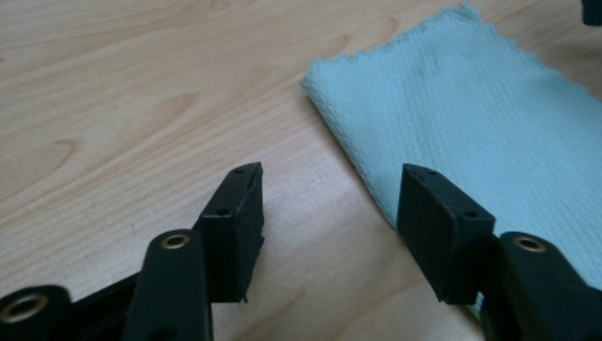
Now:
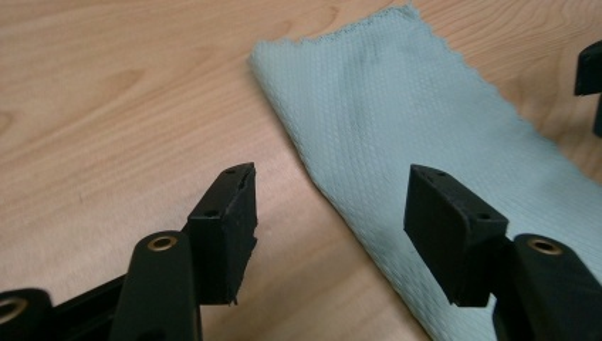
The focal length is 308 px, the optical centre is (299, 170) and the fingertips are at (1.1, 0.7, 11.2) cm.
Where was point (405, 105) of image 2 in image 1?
[478, 119]
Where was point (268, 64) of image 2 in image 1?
[324, 83]
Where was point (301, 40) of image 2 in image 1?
[356, 54]
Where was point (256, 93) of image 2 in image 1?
[312, 114]
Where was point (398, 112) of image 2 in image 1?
[472, 128]
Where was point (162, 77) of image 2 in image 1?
[216, 100]
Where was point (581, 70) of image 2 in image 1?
out of view
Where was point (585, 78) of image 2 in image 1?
out of view
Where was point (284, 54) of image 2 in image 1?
[340, 72]
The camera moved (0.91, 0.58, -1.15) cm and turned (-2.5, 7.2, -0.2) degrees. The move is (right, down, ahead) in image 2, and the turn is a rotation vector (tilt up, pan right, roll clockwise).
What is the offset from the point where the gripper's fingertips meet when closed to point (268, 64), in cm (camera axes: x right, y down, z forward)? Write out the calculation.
Same point in image 1: (324, 83)
Lens distortion: small
Corrected for the turn = (324, 83) rotated by (2.5, -7.2, 0.2) degrees = (286, 69)
Shift in x = 286 - 268 = 18 px
Pixels from centre = 286 - 299 = -13 px
Depth = (focal length * move right - pixels from centre * move ahead) / shift = (308 * 0.91 - (-13) * (-1.15)) / 18 = (280.28 - 14.95) / 18 = 265.33 / 18 = 14.7 cm
Right of the camera = (x - centre x) * depth / focal length = (268 - 299) * 14.7 / 308 = -1.5 cm
Down from the camera = (y - centre y) * depth / focal length = (64 - 170) * 14.7 / 308 = -5.1 cm
From the fingertips = (right, down, depth) - fingertips = (-1.5, -5.1, 14.7) - (1.1, 0.7, 11.2) = (-2.6, -5.8, 3.5) cm
Is that point where the fingertips would close? no
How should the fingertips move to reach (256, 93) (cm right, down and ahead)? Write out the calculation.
Same point in image 1: (312, 114)
Lens distortion: small
Corrected for the turn = (312, 114) rotated by (2.5, -7.2, 0.2) degrees = (273, 100)
Shift in x = 273 - 256 = 17 px
Pixels from centre = 273 - 299 = -26 px
Depth = (focal length * move right - pixels from centre * move ahead) / shift = (308 * 0.91 - (-26) * (-1.15)) / 17 = (280.28 - 29.9) / 17 = 250.38 / 17 = 14.7 cm
Right of the camera = (x - centre x) * depth / focal length = (256 - 299) * 14.7 / 308 = -2.1 cm
Down from the camera = (y - centre y) * depth / focal length = (93 - 170) * 14.7 / 308 = -3.7 cm
From the fingertips = (right, down, depth) - fingertips = (-2.1, -3.7, 14.7) - (1.1, 0.7, 11.2) = (-3.2, -4.4, 3.5) cm
Is that point where the fingertips would close? no
